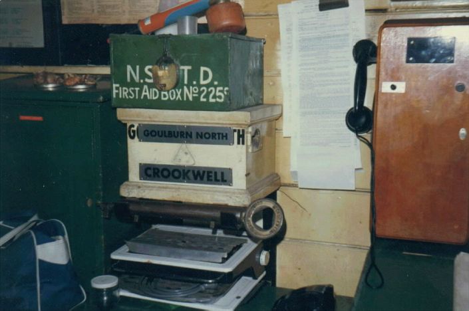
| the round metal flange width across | 0.1 meters |
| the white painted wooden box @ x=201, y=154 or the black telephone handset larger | the white painted wooden box |
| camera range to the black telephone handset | 1.9 meters |
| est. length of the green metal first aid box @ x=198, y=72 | 0.4 meters |
